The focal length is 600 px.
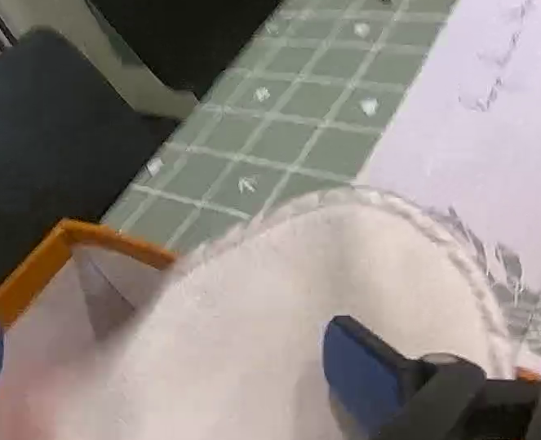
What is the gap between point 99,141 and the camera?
468 millimetres

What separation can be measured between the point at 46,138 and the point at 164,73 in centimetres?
13.6

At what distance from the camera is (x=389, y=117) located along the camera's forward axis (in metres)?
0.405

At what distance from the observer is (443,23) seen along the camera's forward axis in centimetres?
45.6

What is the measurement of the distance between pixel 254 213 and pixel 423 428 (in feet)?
1.034

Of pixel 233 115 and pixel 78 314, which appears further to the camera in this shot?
pixel 233 115

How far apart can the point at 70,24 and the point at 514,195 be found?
1.655 metres

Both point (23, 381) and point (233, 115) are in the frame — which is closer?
point (23, 381)

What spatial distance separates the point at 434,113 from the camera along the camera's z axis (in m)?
0.392

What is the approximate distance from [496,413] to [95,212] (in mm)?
418

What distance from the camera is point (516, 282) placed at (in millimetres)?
289

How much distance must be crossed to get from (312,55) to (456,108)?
0.149 metres

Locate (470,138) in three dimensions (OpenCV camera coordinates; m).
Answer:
(0.126, -0.049, 0.365)

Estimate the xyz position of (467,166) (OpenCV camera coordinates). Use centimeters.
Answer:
(11.8, -3.0, 35.1)

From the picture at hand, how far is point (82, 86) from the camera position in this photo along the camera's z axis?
458mm

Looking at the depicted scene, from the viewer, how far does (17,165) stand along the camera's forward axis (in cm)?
43.2

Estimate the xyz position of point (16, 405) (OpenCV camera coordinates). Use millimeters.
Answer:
(-106, 82, 237)

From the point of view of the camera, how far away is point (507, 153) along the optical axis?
346 millimetres

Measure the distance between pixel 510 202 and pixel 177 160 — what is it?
9.76 inches

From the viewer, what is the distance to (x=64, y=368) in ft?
0.827
